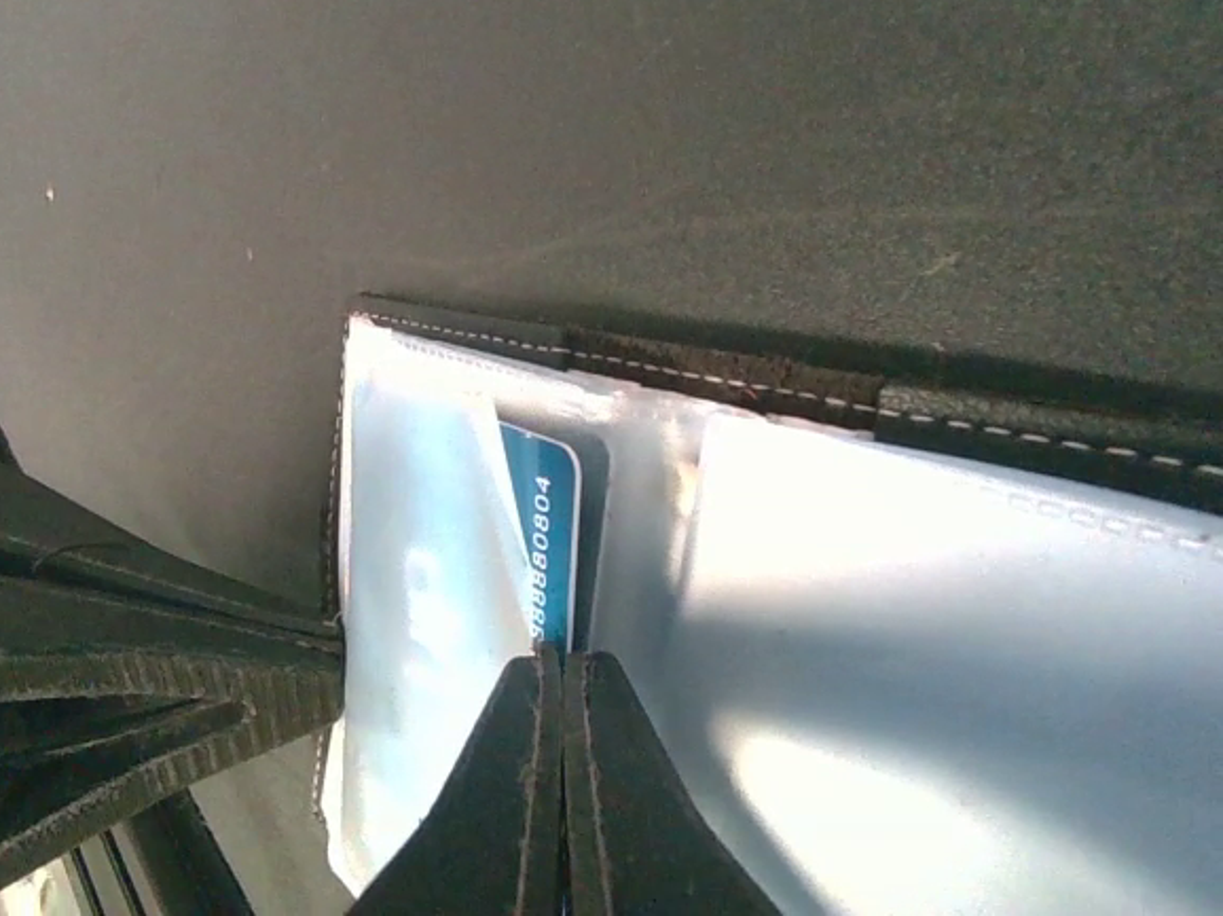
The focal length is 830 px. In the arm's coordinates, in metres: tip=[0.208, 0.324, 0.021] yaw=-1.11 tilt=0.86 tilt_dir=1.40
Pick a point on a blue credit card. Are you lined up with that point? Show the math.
Blue credit card: at (542, 466)
Where the gripper would land if lowered vertically: (569, 696)
Error right in the image ~ -0.002 m
Error up in the image ~ 0.027 m
Image right, in the arm's axes = (cos(yaw), sin(yaw)) = (cos(-1.11), sin(-1.11)) = (0.445, -0.896)
Image up, in the arm's axes = (-sin(yaw), cos(yaw)) = (0.896, 0.445)
Move = error right * image right + error up * image up = -0.002 * (0.445, -0.896) + 0.027 * (0.896, 0.445) = (0.023, 0.014) m
Target = tip + move = (0.208, 0.324) + (0.023, 0.014) = (0.231, 0.338) m
Length of the move = sqrt(0.023**2 + 0.014**2) = 0.027 m
Lined up (within 0.02 m)? 0.027 >= 0.02, so no
